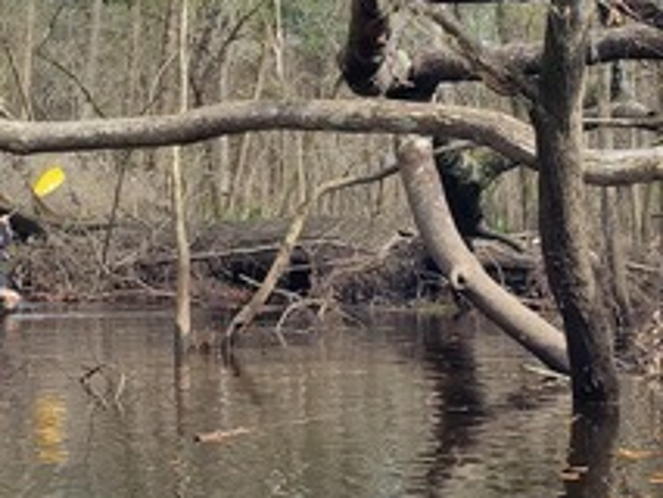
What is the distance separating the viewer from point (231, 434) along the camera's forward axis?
11795mm

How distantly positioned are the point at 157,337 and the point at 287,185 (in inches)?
612

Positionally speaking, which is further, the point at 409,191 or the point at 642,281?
the point at 642,281

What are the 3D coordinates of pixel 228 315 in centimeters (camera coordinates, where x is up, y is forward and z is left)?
(-99, 2494, 152)

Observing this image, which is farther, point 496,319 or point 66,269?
point 66,269

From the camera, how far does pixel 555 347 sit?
14299 millimetres

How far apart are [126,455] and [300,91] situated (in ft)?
93.0

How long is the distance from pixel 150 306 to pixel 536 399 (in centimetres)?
1410

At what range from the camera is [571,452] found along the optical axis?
35.6 feet

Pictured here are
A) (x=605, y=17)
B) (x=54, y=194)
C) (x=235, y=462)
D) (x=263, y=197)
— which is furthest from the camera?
(x=263, y=197)

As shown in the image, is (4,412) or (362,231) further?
(362,231)

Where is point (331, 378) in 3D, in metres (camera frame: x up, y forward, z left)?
(-1.20, 15.84, 0.00)

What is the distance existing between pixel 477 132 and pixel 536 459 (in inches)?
87.5

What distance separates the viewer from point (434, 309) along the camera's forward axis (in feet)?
84.1

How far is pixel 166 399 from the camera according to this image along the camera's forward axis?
554 inches

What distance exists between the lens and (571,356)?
1262 centimetres

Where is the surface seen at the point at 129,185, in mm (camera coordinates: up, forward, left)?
(1176, 31046, 3731)

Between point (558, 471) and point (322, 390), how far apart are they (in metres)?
4.79

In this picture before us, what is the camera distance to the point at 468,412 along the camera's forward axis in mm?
13116

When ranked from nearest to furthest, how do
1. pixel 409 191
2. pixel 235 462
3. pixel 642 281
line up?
1. pixel 235 462
2. pixel 409 191
3. pixel 642 281

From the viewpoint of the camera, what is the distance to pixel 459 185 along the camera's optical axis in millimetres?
21042

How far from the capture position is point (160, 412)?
43.4 feet

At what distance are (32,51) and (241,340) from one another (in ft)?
45.9
